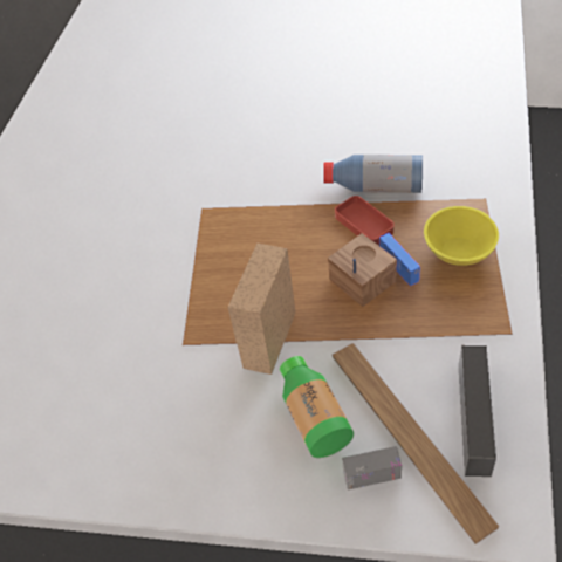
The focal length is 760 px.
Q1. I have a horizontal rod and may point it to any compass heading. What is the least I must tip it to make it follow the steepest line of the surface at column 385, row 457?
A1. 0 degrees

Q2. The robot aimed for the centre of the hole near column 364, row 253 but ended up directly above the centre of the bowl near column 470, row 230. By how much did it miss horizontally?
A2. 12.7 centimetres

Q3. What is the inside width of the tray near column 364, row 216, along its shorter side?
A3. 4.0 centimetres

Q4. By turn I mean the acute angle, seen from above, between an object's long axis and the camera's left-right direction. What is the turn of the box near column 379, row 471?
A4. 9 degrees

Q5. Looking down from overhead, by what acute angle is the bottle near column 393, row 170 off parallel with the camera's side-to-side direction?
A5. 6 degrees

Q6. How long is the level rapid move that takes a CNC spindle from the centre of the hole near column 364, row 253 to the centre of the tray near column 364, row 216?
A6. 9.0 centimetres

